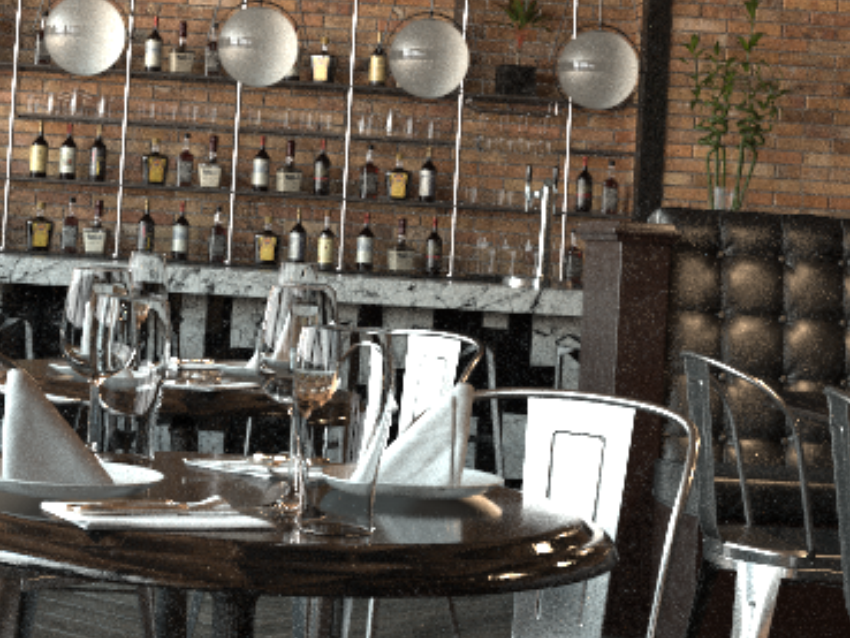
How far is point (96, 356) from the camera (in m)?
2.442
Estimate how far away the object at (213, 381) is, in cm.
394.2
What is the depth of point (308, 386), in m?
2.181
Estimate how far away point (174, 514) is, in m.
2.107
